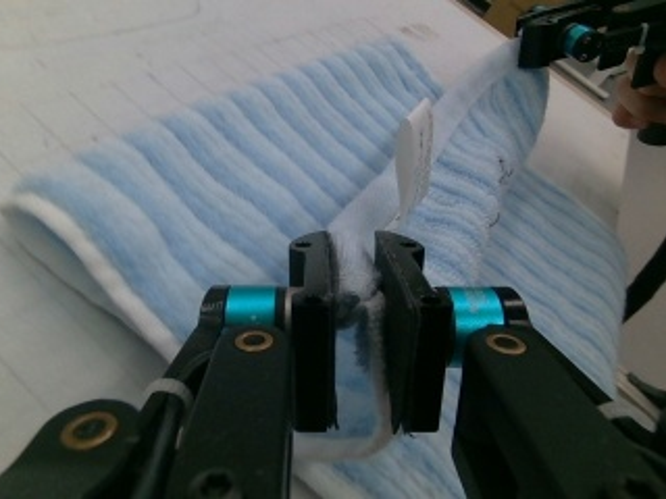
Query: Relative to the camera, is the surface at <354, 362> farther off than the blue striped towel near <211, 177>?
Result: No
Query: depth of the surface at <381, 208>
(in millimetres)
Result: About 165 millimetres
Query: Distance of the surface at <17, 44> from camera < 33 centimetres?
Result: Yes
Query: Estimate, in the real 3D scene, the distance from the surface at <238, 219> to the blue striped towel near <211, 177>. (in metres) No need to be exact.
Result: About 0.02 metres
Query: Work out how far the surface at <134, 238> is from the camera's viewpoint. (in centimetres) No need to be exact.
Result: About 13 centimetres
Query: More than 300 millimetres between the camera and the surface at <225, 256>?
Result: No
